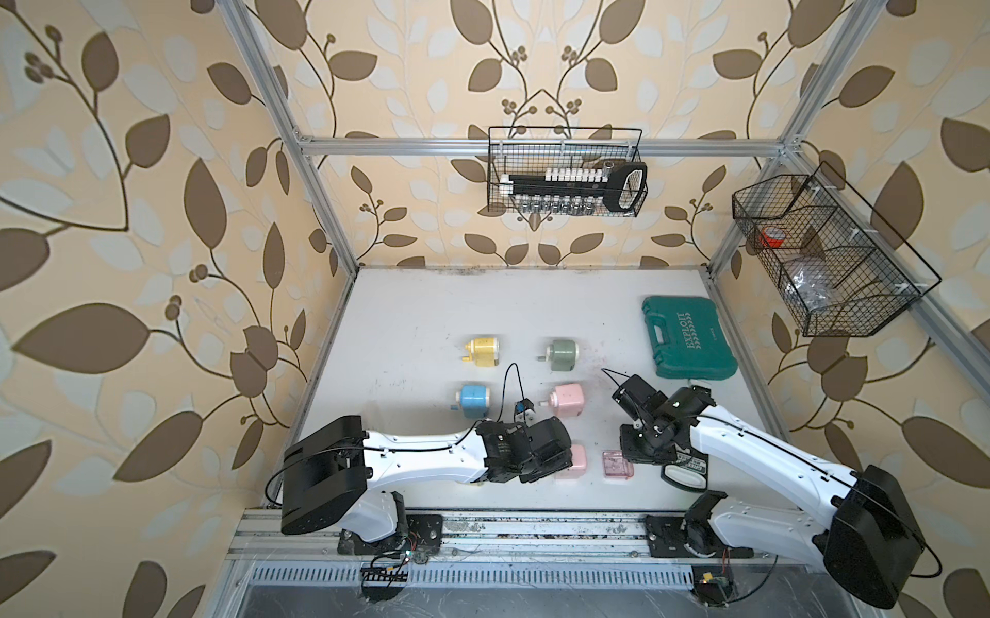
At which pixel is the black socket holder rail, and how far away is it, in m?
(622, 184), 0.846 m
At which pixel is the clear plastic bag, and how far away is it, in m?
(801, 285), 0.714 m
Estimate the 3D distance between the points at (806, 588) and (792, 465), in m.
0.447
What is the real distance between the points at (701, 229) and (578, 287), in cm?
40.4
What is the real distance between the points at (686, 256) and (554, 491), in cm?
83.4
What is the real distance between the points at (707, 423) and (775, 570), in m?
0.429
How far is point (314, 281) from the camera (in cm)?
106.9
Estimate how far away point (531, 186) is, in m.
0.841
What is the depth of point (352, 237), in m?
1.177
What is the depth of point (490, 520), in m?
0.786
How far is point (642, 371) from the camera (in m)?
0.994
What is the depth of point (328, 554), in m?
0.738
